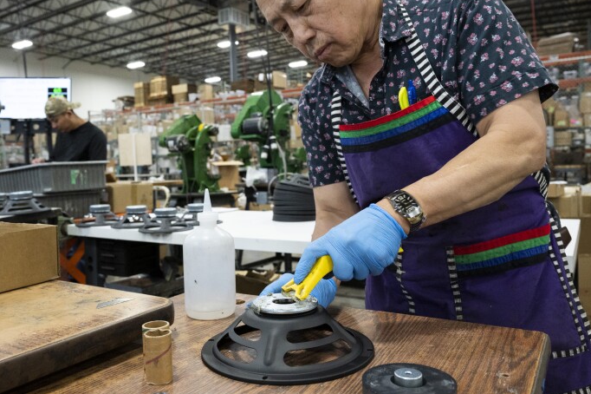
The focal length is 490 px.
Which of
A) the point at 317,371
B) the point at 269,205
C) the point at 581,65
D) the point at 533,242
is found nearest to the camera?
the point at 317,371

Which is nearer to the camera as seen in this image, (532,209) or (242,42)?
(532,209)

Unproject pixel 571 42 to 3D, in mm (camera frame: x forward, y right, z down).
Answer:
(7498, 4107, -2298)

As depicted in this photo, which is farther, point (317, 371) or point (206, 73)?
point (206, 73)

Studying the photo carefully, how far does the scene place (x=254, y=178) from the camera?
4227 millimetres

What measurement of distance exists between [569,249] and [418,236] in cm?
86

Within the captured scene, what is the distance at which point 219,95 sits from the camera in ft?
28.9

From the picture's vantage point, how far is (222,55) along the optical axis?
17756mm

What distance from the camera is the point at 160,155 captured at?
8328 millimetres

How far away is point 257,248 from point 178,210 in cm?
111

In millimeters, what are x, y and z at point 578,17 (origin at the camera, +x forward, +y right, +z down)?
(14641, 8223, -5220)

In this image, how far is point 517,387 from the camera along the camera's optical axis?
0.62 m

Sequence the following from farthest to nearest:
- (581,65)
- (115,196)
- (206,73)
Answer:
(206,73), (581,65), (115,196)

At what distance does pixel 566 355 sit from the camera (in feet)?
3.38

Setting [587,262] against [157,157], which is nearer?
[587,262]

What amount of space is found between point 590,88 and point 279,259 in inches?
235

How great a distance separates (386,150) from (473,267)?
0.31 m

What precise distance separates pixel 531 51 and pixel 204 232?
0.71 m

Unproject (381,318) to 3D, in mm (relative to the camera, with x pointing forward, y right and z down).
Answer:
(934, 161, 227)

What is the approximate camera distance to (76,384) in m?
0.67

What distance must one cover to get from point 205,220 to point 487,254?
0.58 m

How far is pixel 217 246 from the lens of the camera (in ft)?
3.14

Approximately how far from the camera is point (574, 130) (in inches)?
311
